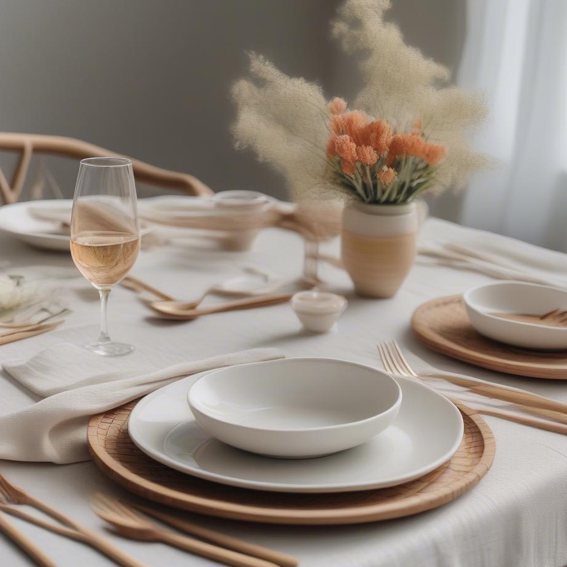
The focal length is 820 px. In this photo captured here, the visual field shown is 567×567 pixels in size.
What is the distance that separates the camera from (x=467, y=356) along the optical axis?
3.16 ft

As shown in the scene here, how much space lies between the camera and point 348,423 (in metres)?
0.66

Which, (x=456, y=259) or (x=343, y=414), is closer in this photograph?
(x=343, y=414)

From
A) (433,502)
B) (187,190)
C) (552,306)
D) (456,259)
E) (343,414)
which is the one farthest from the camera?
(187,190)

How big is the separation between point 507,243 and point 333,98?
1.66ft

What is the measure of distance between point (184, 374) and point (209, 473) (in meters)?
0.25

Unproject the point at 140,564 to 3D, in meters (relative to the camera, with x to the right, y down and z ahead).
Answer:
(-0.09, 0.19, 0.55)

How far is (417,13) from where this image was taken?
11.3ft

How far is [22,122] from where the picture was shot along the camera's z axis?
3.15m

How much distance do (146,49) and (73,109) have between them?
0.40 metres

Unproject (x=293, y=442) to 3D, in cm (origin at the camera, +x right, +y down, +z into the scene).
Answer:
(1, 12, 63)

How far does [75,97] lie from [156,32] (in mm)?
449

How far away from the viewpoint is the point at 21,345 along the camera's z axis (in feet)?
3.35

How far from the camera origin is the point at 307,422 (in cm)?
75

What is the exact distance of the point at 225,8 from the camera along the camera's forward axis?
3.55 meters

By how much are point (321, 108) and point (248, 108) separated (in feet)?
0.35

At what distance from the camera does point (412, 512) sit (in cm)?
61

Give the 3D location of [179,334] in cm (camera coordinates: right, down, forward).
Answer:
(-13, 7, 107)

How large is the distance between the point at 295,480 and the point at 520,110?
269 centimetres

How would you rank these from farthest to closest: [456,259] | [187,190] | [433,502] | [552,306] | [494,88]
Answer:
1. [494,88]
2. [187,190]
3. [456,259]
4. [552,306]
5. [433,502]

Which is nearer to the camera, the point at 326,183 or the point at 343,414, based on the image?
the point at 343,414

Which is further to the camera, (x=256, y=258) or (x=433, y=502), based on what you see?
(x=256, y=258)

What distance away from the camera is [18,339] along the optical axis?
104 centimetres
